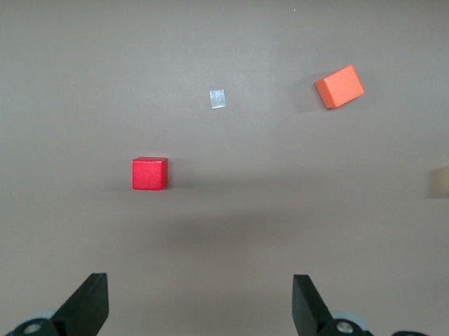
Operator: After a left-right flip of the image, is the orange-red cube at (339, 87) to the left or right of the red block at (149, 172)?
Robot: left
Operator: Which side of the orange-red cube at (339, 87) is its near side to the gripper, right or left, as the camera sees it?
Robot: left
